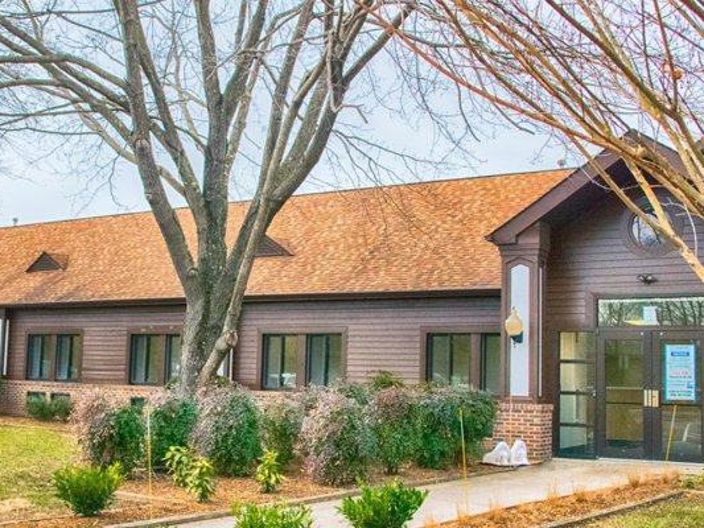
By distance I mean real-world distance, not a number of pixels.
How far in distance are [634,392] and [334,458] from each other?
6.72 m

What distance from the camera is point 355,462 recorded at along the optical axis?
43.3 ft

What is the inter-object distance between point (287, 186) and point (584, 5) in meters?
11.6

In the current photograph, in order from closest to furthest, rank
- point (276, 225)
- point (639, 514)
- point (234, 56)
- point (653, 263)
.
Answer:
point (639, 514) < point (234, 56) < point (653, 263) < point (276, 225)

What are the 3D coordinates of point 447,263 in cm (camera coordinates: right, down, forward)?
(205, -1, 2111)

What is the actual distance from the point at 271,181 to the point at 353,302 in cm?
666

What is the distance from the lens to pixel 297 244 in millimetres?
25030

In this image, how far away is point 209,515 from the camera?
10.3 metres

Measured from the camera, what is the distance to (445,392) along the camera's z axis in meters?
16.0

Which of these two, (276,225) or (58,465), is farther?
(276,225)

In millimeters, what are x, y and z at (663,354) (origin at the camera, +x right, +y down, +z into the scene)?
(5386, 1565, 17048)

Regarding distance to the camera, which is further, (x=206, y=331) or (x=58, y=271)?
(x=58, y=271)

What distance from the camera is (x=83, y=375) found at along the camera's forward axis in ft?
86.7

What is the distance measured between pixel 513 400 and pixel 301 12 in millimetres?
7611

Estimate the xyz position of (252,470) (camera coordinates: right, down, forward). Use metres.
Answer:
(-1.40, 2.92, 13.75)

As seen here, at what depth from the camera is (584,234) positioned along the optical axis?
18.1 metres

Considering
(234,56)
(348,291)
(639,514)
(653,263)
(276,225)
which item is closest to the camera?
(639,514)

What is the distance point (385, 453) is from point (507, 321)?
434cm

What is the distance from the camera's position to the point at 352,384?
1637cm

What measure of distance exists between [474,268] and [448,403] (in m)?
5.34

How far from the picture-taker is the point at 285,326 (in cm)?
2291

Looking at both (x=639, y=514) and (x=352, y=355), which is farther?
(x=352, y=355)

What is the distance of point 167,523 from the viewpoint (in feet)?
31.8
